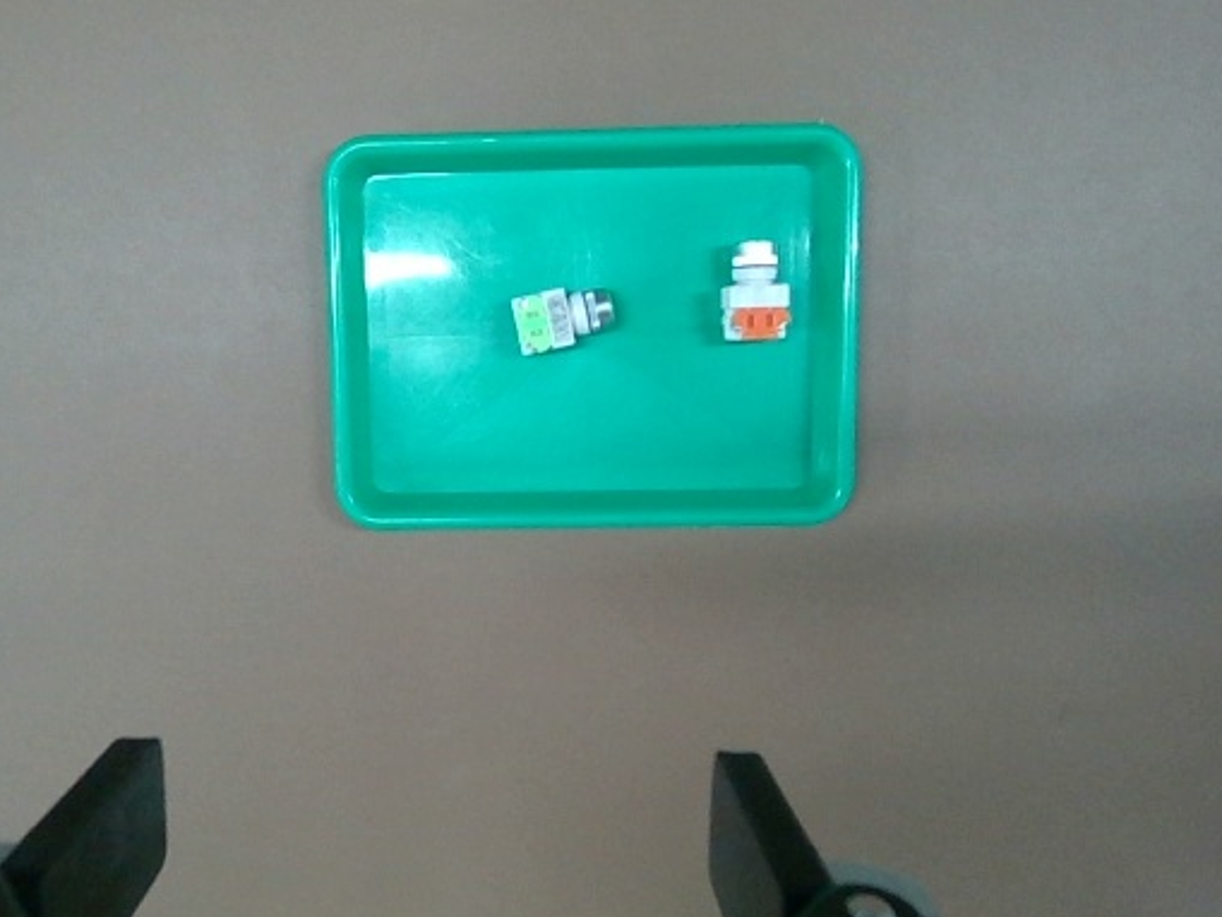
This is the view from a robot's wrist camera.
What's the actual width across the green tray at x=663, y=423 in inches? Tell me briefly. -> About 13.2 in.
